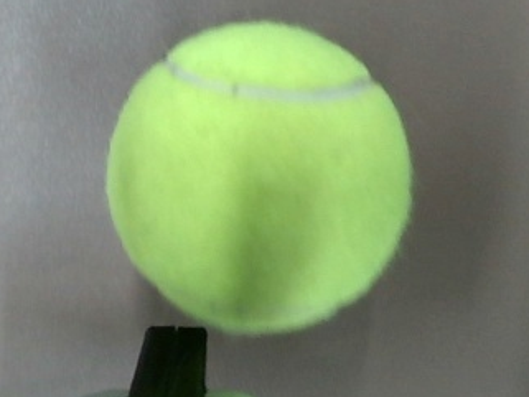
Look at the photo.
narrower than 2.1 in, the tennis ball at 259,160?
No
